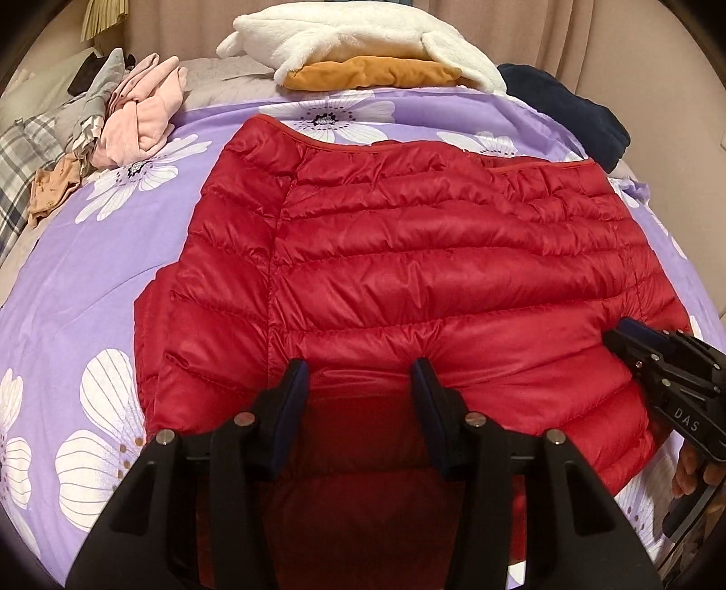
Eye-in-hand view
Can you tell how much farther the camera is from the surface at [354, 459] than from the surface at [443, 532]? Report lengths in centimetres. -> Around 2.8cm.
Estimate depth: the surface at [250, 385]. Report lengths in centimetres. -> Around 11.0cm.
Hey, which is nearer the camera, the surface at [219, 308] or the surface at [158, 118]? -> The surface at [219, 308].
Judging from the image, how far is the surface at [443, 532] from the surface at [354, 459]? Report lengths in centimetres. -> Around 4.8cm.
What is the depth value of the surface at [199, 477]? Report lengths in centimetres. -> Around 6.4cm.
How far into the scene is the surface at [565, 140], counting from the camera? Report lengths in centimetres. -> Around 41.6cm.
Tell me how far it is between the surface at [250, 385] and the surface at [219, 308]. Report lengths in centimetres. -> Around 4.0cm.
